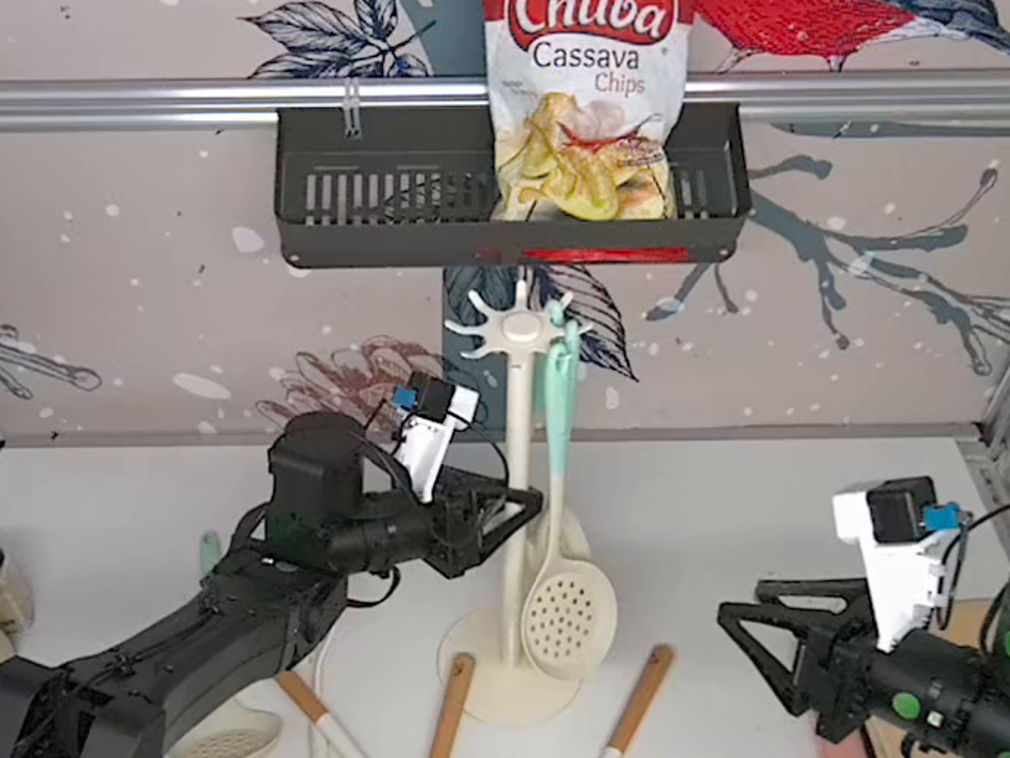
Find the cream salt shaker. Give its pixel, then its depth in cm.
(6, 608), 102.7 cm
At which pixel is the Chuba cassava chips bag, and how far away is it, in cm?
(590, 25), 83.0 cm
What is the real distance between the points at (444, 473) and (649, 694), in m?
0.344
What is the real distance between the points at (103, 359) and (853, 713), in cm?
90.0
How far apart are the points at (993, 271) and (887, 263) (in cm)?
11.4
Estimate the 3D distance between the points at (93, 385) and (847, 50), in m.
0.853
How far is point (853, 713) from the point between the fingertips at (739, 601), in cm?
10.5
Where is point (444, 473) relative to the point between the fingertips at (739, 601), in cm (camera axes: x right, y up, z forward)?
-18.9, 8.7, 11.0
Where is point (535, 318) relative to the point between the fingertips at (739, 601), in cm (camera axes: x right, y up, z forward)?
-12.6, 19.4, 6.0
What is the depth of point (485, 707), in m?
0.999
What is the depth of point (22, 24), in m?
0.915
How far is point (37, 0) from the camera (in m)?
0.902
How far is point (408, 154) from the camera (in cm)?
94.9
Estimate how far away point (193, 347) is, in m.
1.192
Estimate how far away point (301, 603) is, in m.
0.699
